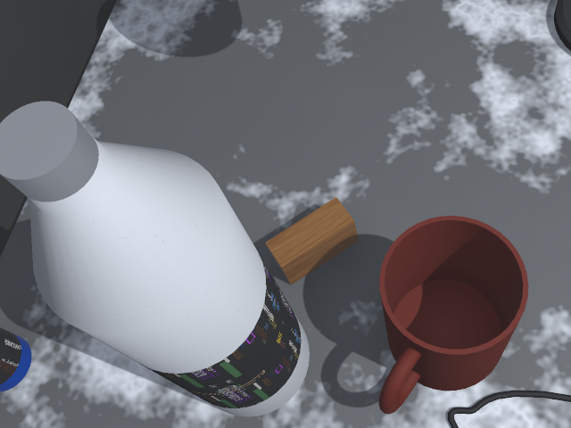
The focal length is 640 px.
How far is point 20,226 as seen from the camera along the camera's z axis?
22.83 inches

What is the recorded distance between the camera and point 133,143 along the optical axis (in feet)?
1.96

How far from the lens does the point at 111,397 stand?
497 millimetres

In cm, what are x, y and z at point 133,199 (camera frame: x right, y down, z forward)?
(-5.6, -0.5, 24.0)

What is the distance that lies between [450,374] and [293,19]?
1.246ft

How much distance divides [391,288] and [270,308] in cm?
10.7

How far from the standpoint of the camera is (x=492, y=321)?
46.3cm

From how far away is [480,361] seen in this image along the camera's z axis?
0.38 m

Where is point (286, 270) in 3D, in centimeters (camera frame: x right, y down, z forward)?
(0.1, 4.2, 48.3)

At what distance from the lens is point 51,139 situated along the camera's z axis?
0.699ft

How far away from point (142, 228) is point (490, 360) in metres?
0.25

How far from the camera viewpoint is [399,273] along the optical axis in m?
0.43

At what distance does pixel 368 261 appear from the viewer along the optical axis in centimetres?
50.5

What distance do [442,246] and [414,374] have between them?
0.09 metres

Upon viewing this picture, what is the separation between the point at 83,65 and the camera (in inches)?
28.91

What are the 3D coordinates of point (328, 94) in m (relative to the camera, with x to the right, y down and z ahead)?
(0.039, -0.109, 0.581)

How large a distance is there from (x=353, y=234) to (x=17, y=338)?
0.902 ft
